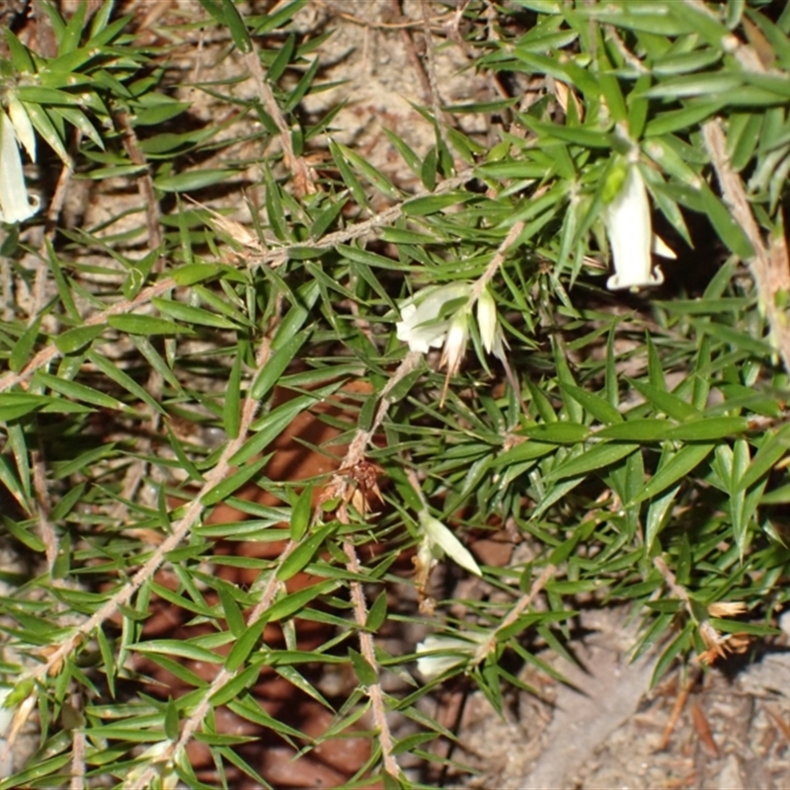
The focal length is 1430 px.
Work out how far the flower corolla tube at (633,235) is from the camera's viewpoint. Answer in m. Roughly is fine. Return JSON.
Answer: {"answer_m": 0.12}
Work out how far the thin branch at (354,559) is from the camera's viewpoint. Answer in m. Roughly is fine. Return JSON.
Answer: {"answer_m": 0.15}
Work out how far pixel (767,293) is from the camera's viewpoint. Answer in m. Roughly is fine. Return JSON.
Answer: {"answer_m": 0.12}
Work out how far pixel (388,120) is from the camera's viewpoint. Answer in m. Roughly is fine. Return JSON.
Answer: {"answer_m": 0.19}
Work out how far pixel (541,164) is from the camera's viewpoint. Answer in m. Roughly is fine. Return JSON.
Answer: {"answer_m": 0.13}
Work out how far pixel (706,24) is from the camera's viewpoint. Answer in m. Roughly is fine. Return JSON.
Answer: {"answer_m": 0.12}
